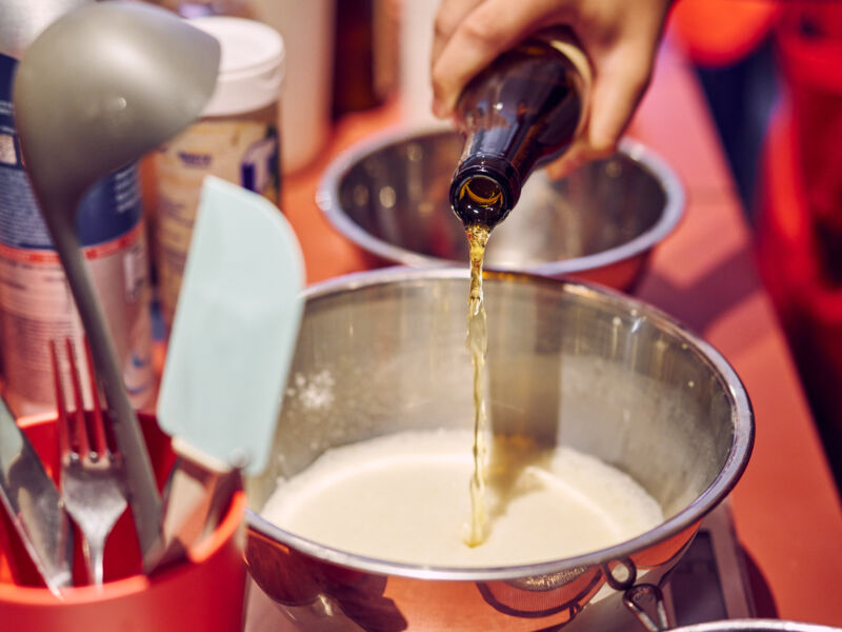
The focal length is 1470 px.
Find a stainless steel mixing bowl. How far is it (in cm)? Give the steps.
Position in the image: (535, 230)
Endpoints: (320, 195), (674, 223)
Span in pixels = sqrt((674 - 320)^2 + (223 - 195)^2) = 355 px
Actual span ≈ 23.9 cm
Depth = focal length * actual span / span in pixels = 1470 * 23.9 / 355 = 99.0 cm
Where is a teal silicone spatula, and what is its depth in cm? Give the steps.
Position in the image: (226, 348)
Endpoints: (188, 544), (252, 193)
Span in pixels = sqrt((252 - 188)^2 + (544 - 193)^2) = 357 px
Actual span ≈ 12.0 cm
Depth = focal length * actual span / span in pixels = 1470 * 12.0 / 357 = 49.4 cm
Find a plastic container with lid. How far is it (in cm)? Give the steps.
Position in the image: (220, 142)
Endpoints: (163, 317), (268, 26)
Span in pixels = sqrt((268 - 163)^2 + (317 - 26)^2) = 309 px
Actual span ≈ 16.4 cm
Depth = focal length * actual span / span in pixels = 1470 * 16.4 / 309 = 78.0 cm
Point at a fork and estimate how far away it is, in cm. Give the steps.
Position in the image: (87, 465)
Endpoints: (68, 338), (102, 580)
Span in pixels = sqrt((102 - 68)^2 + (580 - 338)^2) = 244 px
Actual span ≈ 9.5 cm
Depth = focal length * actual span / span in pixels = 1470 * 9.5 / 244 = 57.2 cm
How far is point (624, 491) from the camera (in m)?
0.761
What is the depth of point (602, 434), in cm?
77.5
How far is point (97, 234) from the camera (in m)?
0.702
